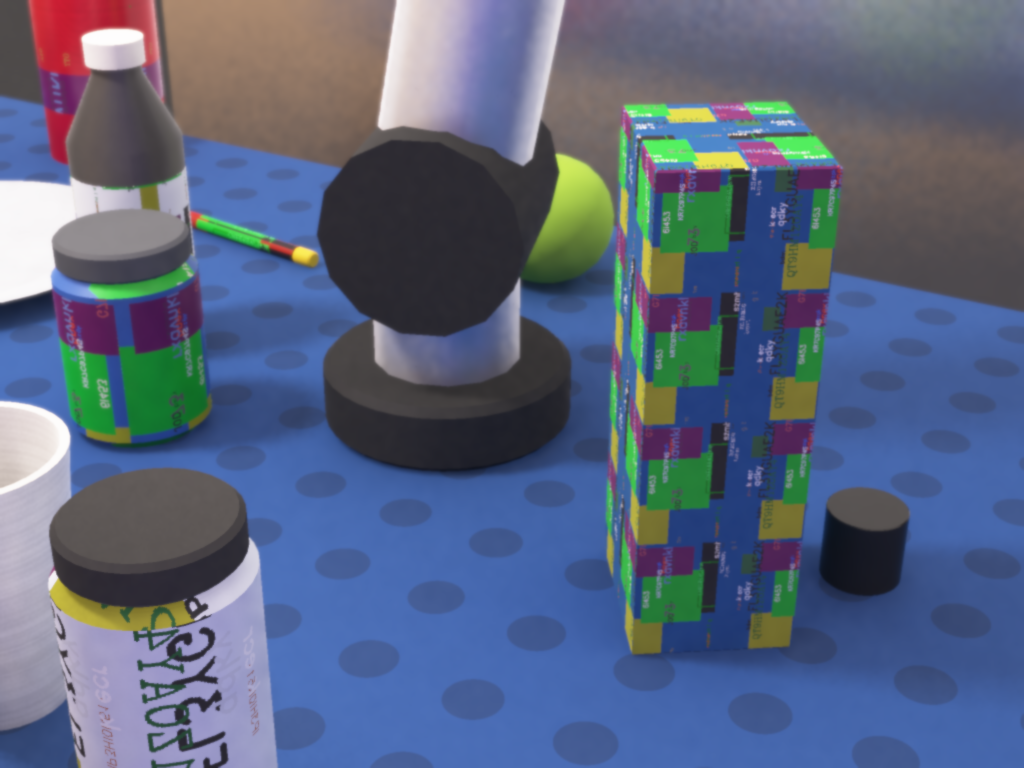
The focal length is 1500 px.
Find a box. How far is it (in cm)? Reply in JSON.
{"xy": [715, 369], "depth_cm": 54.0}
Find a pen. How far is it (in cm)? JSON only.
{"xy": [254, 240], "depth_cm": 96.6}
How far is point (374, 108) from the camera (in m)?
1.447
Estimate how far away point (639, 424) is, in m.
0.556
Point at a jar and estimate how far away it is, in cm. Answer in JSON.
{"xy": [131, 327], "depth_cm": 70.7}
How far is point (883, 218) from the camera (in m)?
1.224
